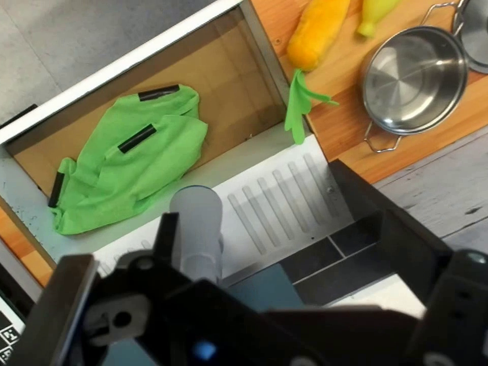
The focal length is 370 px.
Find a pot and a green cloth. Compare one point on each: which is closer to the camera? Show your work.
Pot: pixel (415, 69), depth ~ 35.6 cm
Green cloth: pixel (114, 181), depth ~ 44.9 cm
Depths: 35.6 < 44.9
Closer: pot
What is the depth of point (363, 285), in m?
0.333
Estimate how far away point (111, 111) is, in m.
0.435
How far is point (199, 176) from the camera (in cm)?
44.3
